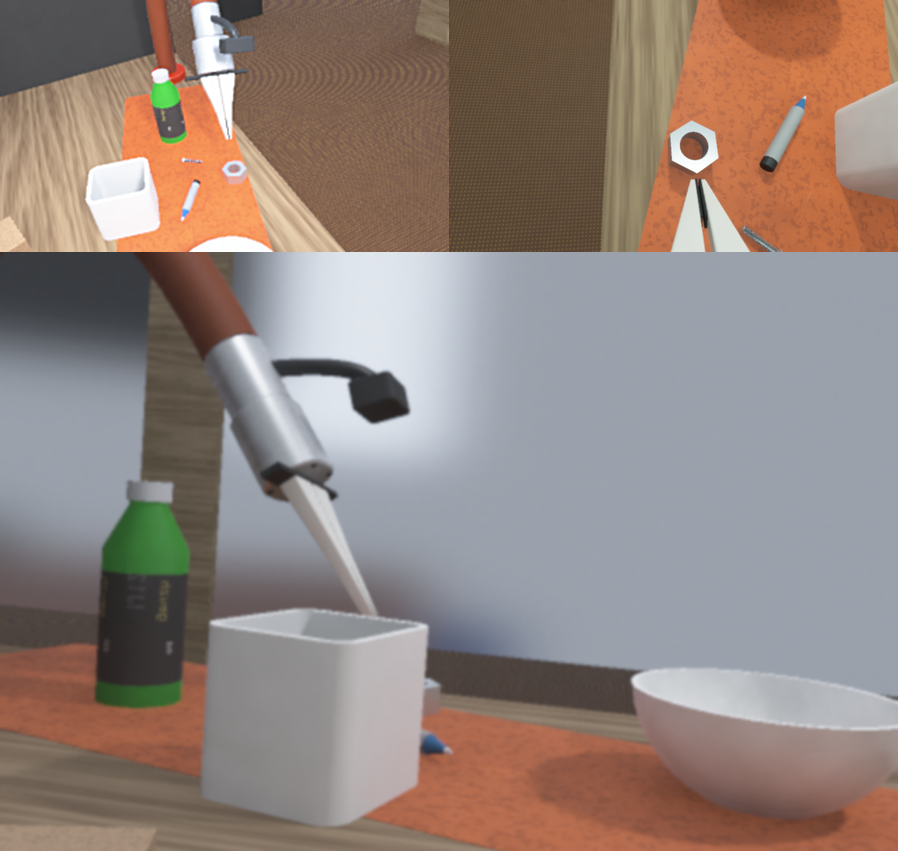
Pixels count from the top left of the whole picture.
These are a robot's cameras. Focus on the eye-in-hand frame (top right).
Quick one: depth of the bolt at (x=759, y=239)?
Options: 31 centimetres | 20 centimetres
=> 20 centimetres
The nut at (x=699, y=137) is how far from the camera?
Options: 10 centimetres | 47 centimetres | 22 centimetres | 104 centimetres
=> 22 centimetres
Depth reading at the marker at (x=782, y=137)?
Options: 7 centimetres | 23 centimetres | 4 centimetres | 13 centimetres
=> 23 centimetres
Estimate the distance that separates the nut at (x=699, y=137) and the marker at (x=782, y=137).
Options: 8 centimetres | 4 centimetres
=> 8 centimetres
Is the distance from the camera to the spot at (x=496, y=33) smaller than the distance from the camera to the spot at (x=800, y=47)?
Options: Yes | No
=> No
